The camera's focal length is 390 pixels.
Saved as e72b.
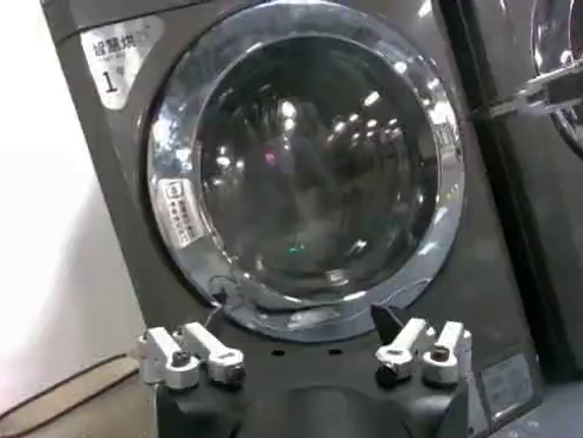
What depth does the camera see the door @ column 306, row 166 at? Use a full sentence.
Seen from the camera, the door @ column 306, row 166 lies at a depth of 688 mm.
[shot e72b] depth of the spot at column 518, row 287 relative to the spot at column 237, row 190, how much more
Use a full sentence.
The spot at column 518, row 287 is more remote from the camera than the spot at column 237, row 190 by 164 mm.
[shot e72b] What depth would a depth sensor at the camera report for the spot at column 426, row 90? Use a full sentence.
From where the picture was taken, the spot at column 426, row 90 is about 705 mm away.
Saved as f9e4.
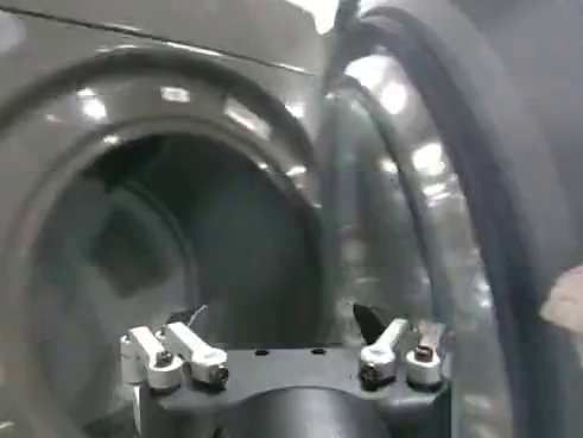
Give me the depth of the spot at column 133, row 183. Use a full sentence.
Relative to the camera, the spot at column 133, row 183 sits at a depth of 477 mm.
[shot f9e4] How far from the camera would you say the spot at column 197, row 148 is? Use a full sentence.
The spot at column 197, row 148 has a depth from the camera of 503 mm.
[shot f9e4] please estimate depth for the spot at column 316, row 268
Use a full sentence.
The estimated depth of the spot at column 316, row 268 from the camera is 604 mm.
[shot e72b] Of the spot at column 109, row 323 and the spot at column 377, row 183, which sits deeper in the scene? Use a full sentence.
In terms of distance to the camera, between the spot at column 109, row 323 and the spot at column 377, row 183 the larger belongs to the spot at column 109, row 323.
